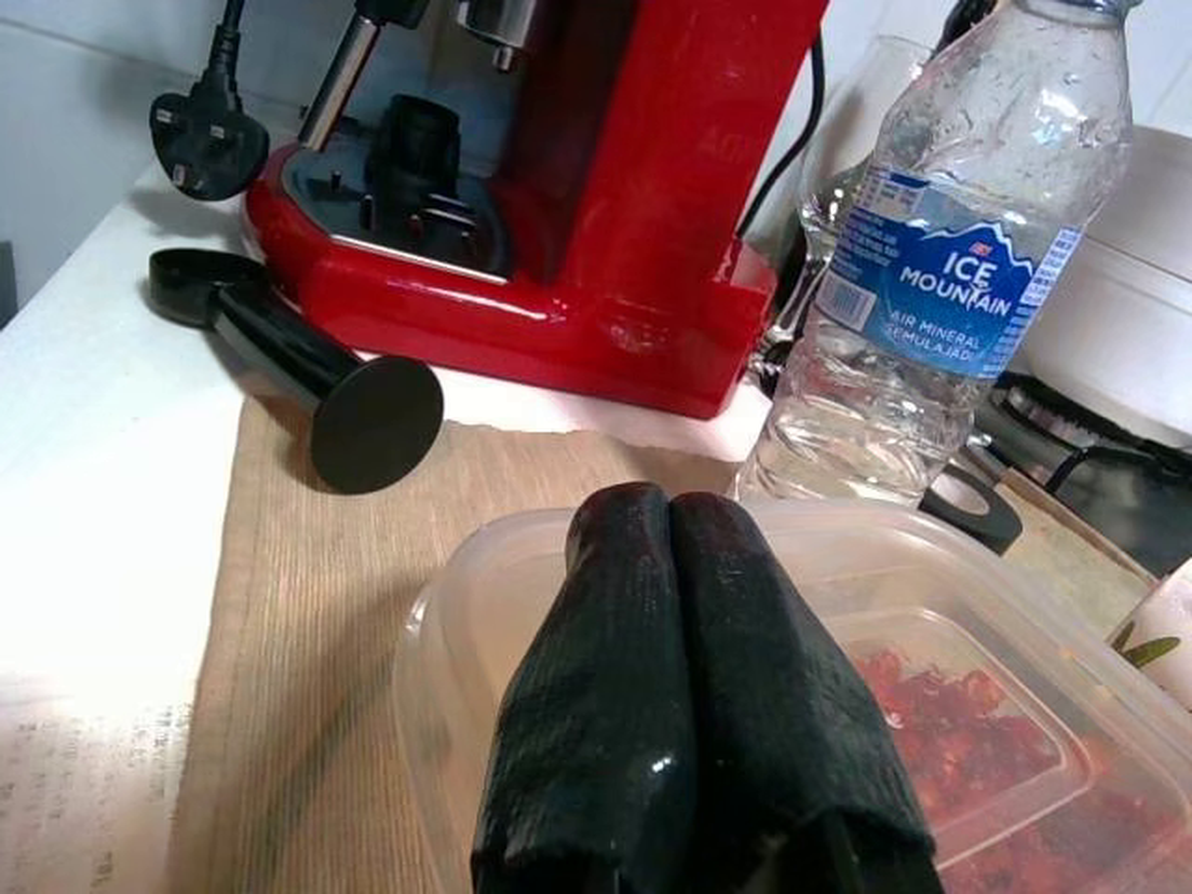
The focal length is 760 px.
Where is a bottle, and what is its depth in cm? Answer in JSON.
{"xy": [1002, 148], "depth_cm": 20.1}
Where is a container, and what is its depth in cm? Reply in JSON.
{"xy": [1053, 786], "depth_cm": 16.7}
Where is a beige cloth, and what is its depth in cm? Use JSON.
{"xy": [295, 805], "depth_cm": 15.1}
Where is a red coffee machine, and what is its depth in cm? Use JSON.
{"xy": [589, 270], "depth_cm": 33.4}
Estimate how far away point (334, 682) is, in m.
0.178
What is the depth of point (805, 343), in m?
0.251
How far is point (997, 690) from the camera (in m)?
0.190
